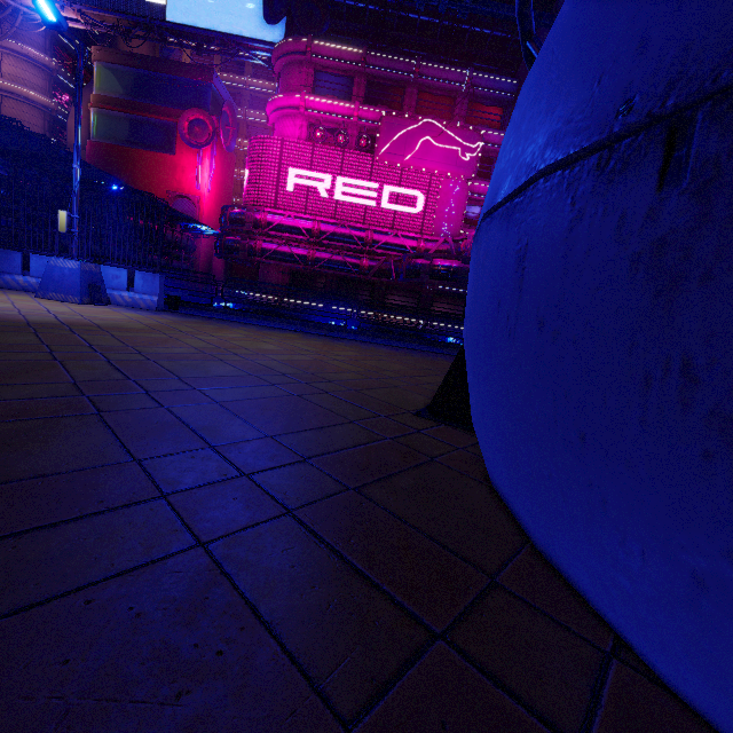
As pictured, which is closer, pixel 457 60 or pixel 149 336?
pixel 149 336

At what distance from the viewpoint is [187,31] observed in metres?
39.1

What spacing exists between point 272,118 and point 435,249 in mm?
21477

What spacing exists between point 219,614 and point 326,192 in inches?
1502

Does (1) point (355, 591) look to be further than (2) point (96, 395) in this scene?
No

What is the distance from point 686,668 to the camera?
1.11 meters

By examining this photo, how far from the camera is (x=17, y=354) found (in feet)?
12.5

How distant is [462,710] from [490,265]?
1922 mm

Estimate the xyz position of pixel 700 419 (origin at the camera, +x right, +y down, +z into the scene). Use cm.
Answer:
(84, 13, 93)

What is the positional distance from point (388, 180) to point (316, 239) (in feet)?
29.6

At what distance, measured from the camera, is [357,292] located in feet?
127

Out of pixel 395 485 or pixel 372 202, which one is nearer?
pixel 395 485

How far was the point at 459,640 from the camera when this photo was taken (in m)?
1.26

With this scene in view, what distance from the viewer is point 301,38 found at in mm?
33469

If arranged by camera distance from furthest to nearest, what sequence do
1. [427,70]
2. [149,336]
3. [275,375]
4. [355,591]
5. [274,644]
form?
1. [427,70]
2. [149,336]
3. [275,375]
4. [355,591]
5. [274,644]

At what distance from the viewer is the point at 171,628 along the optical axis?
1.14 meters

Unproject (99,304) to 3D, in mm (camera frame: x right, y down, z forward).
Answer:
(-6738, -1573, 9234)

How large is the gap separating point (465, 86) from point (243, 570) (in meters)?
44.1

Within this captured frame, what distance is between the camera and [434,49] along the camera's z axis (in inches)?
1594

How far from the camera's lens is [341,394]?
432cm

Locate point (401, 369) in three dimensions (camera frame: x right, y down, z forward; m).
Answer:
(0.66, 0.05, 6.89)

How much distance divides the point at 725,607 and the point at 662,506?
260mm

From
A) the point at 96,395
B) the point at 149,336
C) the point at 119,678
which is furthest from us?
the point at 149,336
